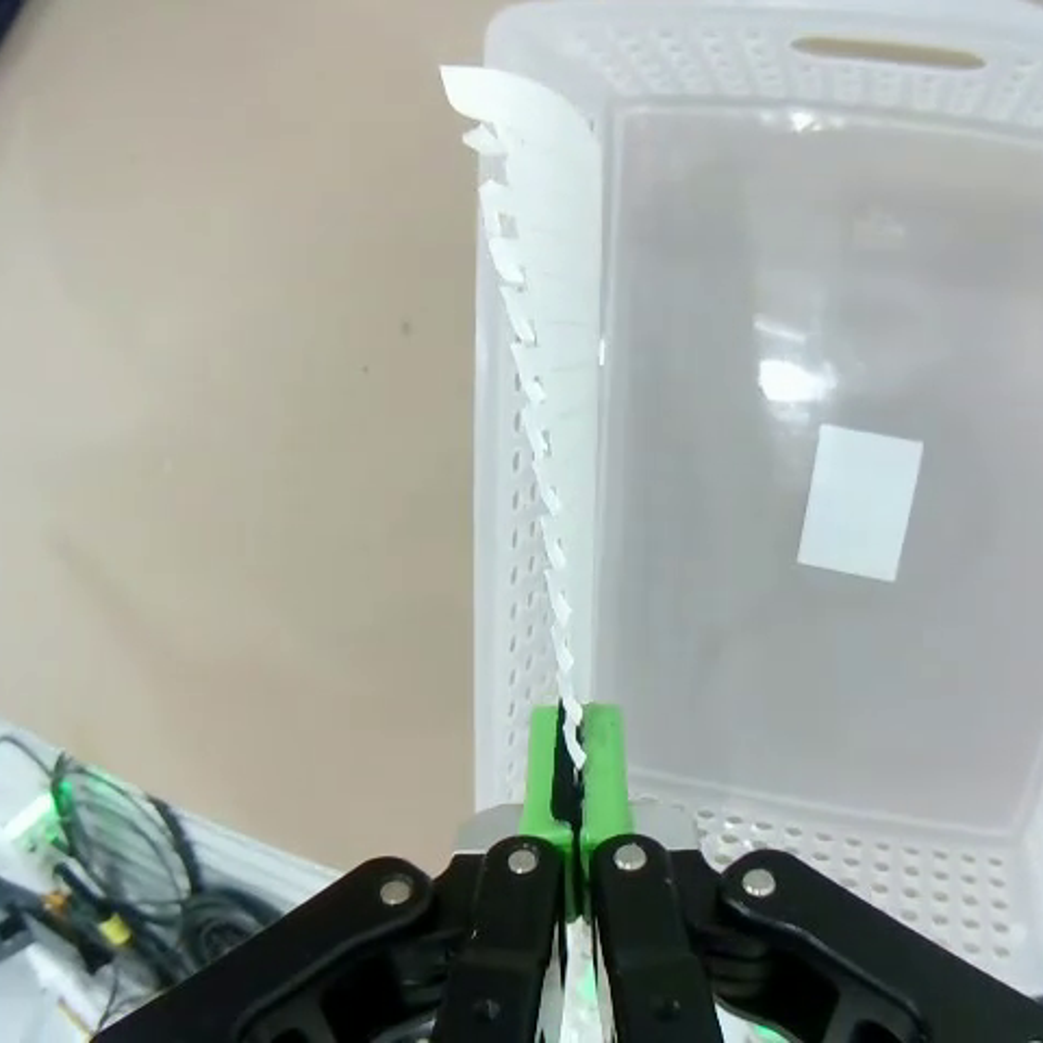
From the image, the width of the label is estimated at 36 mm.
